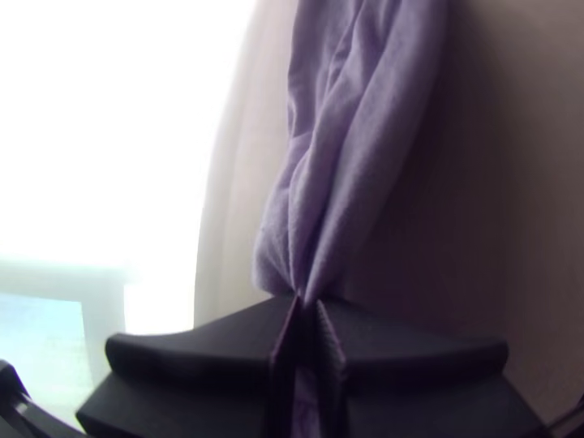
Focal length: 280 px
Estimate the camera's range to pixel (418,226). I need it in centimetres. Pixel (418,226) sits about 15.0 cm away.
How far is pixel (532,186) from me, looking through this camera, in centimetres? Roughly 9.7 cm.
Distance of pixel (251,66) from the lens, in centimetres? Pixel (251,66) sits about 37.7 cm away.
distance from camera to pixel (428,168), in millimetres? Approximately 147 mm.
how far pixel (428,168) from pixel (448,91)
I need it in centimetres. Around 5.1 cm, point to point.
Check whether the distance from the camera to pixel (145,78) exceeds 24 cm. yes
